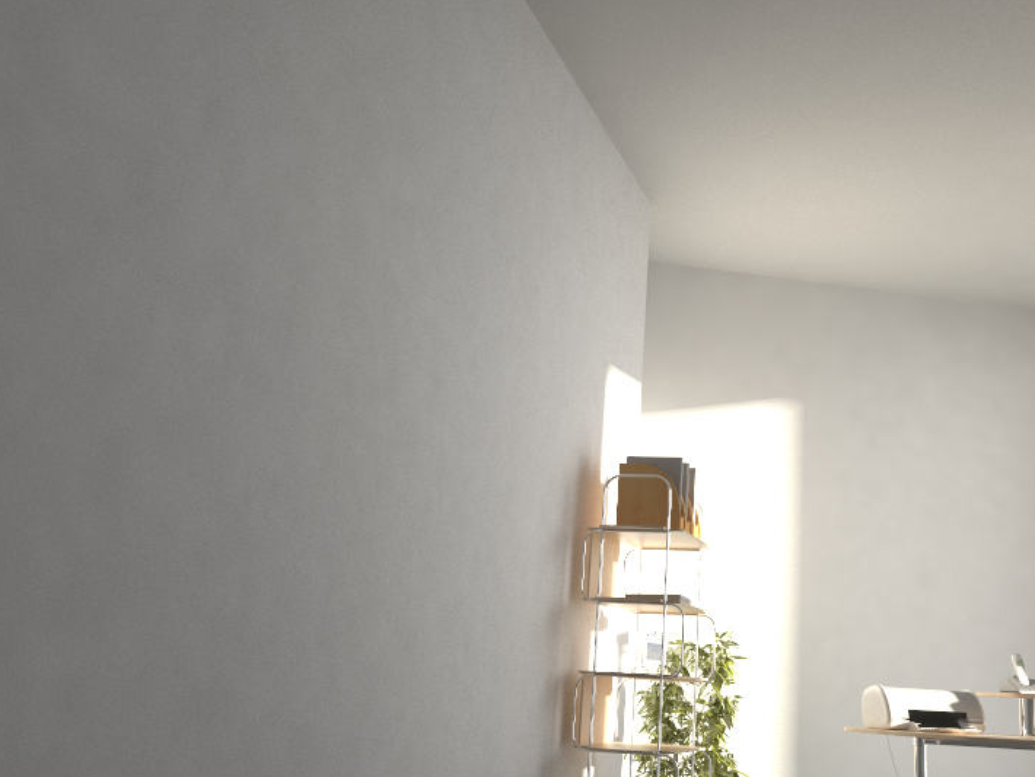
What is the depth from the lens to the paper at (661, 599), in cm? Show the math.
Opposite edges: (624, 598), (690, 599)
Actual size across the view: about 25.0 cm
Size in pixels = sqrt((690 - 624)^2 + (599 - 598)^2) = 66 px
Focal length: about 1290 px
Distance from the camera = focal length * actual size / size in pixels = 1290 * 25.0 / 66 = 488.6 cm
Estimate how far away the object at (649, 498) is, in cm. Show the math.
Opposite edges: (617, 493), (687, 493)
Actual size across the view: about 26.1 cm
Size in pixels = 687 - 617 = 70 px
Distance from the camera = focal length * actual size / size in pixels = 1290 * 26.1 / 70 = 481.0 cm
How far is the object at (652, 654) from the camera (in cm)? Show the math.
Opposite edges: (628, 645), (679, 645)
Actual size across the view: about 18.6 cm
Size in pixels = 679 - 628 = 51 px
Distance from the camera = focal length * actual size / size in pixels = 1290 * 18.6 / 51 = 470.5 cm
